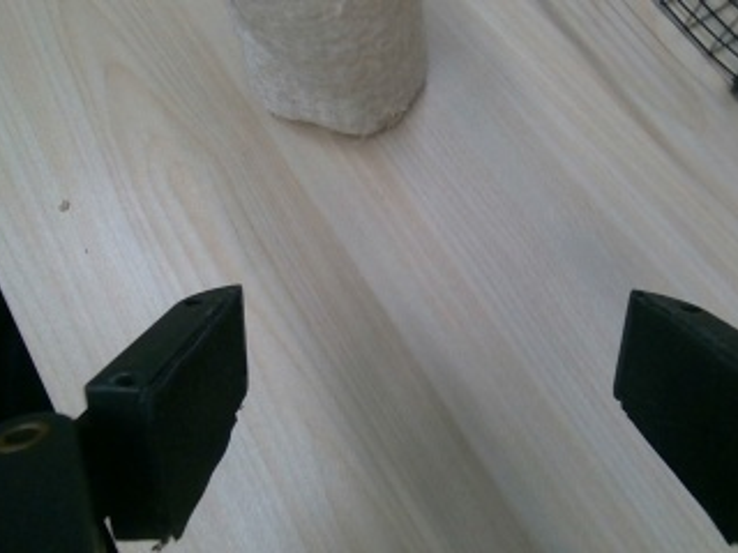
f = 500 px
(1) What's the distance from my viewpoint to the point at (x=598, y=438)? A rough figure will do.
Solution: 15 cm
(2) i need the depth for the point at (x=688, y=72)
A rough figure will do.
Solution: 18 cm
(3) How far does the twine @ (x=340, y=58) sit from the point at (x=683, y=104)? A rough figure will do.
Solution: 13 cm
